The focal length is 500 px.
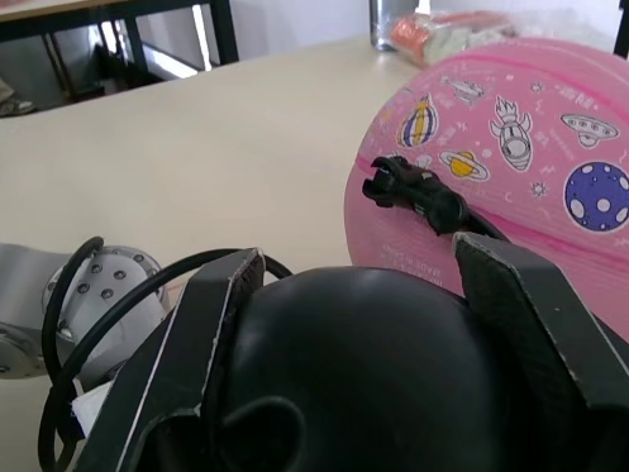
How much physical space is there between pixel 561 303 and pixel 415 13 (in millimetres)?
831

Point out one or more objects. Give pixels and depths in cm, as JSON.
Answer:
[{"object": "black handle", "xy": [349, 396], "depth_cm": 6.2}, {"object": "small black fitting", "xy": [411, 189], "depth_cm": 18.4}]

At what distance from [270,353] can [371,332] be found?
0.55 inches

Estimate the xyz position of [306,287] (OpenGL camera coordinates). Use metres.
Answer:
(-0.001, -0.008, -0.075)

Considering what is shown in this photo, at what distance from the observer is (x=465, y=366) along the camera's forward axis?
66 mm

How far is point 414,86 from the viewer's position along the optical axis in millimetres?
235

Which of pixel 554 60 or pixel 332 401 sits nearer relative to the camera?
pixel 332 401

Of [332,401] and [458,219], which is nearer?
[332,401]

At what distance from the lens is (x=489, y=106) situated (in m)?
0.203

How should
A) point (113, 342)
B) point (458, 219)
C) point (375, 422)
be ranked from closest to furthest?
1. point (375, 422)
2. point (458, 219)
3. point (113, 342)

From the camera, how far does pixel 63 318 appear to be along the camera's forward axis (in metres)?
0.229

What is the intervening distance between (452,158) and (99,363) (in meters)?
0.173

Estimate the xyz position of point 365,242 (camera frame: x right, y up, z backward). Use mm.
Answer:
(25, -3, -240)

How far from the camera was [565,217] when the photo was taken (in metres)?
0.184

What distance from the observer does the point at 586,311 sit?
66 mm

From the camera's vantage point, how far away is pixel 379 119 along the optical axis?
246 millimetres

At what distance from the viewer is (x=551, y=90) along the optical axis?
7.71 inches

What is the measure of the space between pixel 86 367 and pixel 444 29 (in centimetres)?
67.5
